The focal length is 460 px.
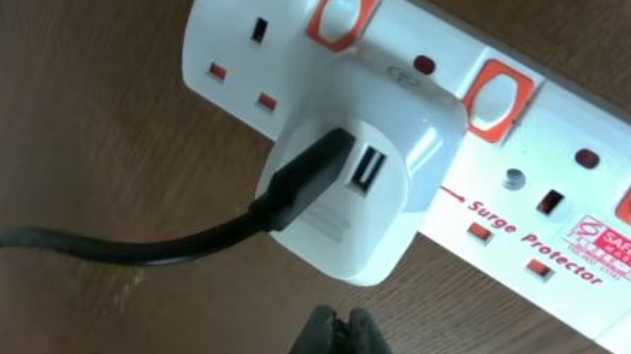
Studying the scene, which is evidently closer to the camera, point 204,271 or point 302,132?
point 302,132

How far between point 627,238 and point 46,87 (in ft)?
0.906

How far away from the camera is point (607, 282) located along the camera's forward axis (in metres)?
0.138

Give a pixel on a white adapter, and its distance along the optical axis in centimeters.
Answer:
(358, 183), 12.5 centimeters

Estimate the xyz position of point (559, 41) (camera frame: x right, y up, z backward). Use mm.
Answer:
(77, 43, -139)

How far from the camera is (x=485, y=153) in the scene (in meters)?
0.138

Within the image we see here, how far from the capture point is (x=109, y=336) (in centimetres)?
33.5

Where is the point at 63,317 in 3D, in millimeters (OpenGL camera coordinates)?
(-184, -103, -353)

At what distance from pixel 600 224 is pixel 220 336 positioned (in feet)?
0.719

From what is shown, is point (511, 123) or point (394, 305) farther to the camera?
point (394, 305)

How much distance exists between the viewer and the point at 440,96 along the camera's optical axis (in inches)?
4.63

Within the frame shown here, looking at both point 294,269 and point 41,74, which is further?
point 41,74

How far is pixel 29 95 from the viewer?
264 mm

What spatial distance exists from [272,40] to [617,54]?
0.109m

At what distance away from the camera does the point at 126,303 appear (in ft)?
1.012

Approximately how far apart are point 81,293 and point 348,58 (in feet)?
0.945

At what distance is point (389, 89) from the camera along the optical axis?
114mm

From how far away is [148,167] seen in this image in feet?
0.811
